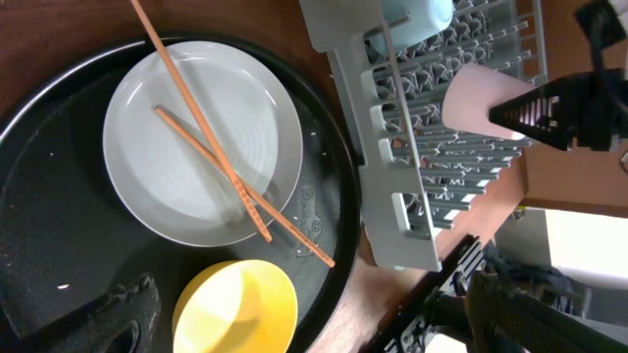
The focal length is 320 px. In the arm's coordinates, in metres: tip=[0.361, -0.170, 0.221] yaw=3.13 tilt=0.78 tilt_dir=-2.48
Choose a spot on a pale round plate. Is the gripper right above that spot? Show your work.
Pale round plate: pixel (178, 194)
Going straight down, the gripper lands at: (155, 215)
Gap right in the image ≈ 0.022 m
Gap up in the image ≈ 0.016 m
Image right, in the arm's axes = (cos(yaw), sin(yaw)) = (cos(3.13), sin(3.13)) = (-1.000, 0.012)
Image up, in the arm's axes = (-sin(yaw), cos(yaw)) = (-0.012, -1.000)
Move = gap right · image right + gap up · image up = 0.022 · (-1.000, 0.012) + 0.016 · (-0.012, -1.000) = (-0.022, -0.016) m
Goal = tip + move = (0.361, -0.170) + (-0.022, -0.016) = (0.339, -0.186) m
Length of the move = √((-0.022)² + (-0.016)²) = 0.027 m
Lined up (within 0.02 m)? 0.027 ≥ 0.02, so no
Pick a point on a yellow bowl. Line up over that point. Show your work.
Yellow bowl: pixel (234, 318)
Going straight down, the gripper lands at: (155, 215)
Gap right in the image ≈ 0.078 m
Gap up in the image ≈ -0.113 m
Image right, in the arm's axes = (cos(yaw), sin(yaw)) = (cos(3.13), sin(3.13)) = (-1.000, 0.012)
Image up, in the arm's axes = (-sin(yaw), cos(yaw)) = (-0.012, -1.000)
Move = gap right · image right + gap up · image up = 0.078 · (-1.000, 0.012) + (-0.113) · (-0.012, -1.000) = (-0.077, 0.114) m
Goal = tip + move = (0.361, -0.170) + (-0.077, 0.114) = (0.284, -0.056) m
Length of the move = √((-0.077)² + 0.114²) = 0.138 m
Lined up before moving (within 0.02 m)? 0.138 ≥ 0.02, so no
